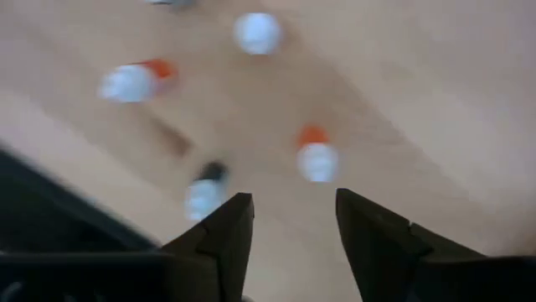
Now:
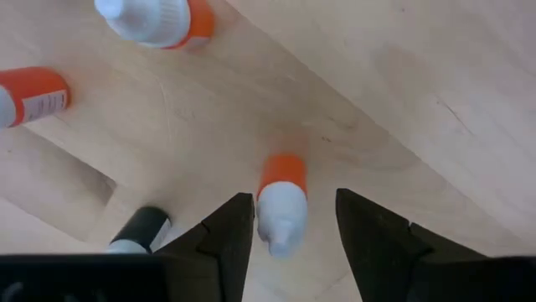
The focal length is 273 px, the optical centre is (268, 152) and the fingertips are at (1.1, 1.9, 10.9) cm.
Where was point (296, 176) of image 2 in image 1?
[323, 139]
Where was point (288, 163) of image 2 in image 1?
[315, 132]
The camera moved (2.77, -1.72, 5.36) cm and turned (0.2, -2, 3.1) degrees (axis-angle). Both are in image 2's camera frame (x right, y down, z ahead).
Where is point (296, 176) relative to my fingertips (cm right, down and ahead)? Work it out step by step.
In image 1: (323, 139)
Lens distortion: small
With the camera's turn undone = (323, 139) rotated by (-0.2, 2, -3.1) degrees = (332, 137)
Parallax in y = 137 - 176 = -39 px
Pixels from centre = 137 - 152 = -15 px
Depth = (focal length * move down - pixels from centre * move ahead) / parallax = (273 * (-1.72) - (-15) * 5.36) / (-39) = (-469.56 - (-80.4)) / (-39) = -389.16 / (-39) = 10.0 cm
Right of the camera = (x - centre x) * depth / focal length = (296 - 268) * 10.0 / 273 = 1.0 cm
Down from the camera = (y - centre y) * depth / focal length = (176 - 152) * 10.0 / 273 = 0.9 cm
From the fingertips = (right, down, depth) - fingertips = (1.0, 0.9, 10.0) - (1.1, 1.9, 10.9) = (-0.1, -1.0, -0.9) cm
Between the fingers? maybe
